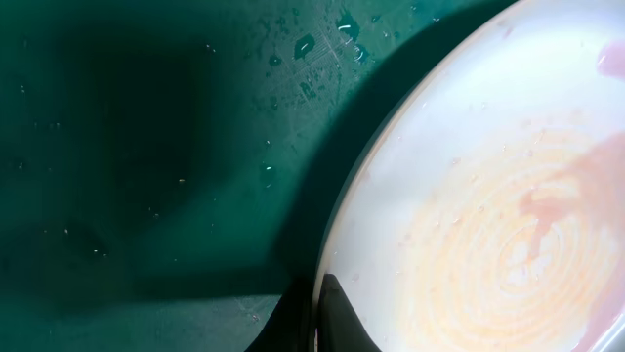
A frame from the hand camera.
[request] What is the distance between the camera and the spot at (x=130, y=256)? Measure in cm.
[reply] approximately 8 cm
[request] Camera-wise, the spot at (x=279, y=325) or the spot at (x=515, y=134), which is closer?
[reply] the spot at (x=279, y=325)
[request] Let me know the depth of the spot at (x=475, y=242). Measure in cm.
[reply] approximately 11 cm
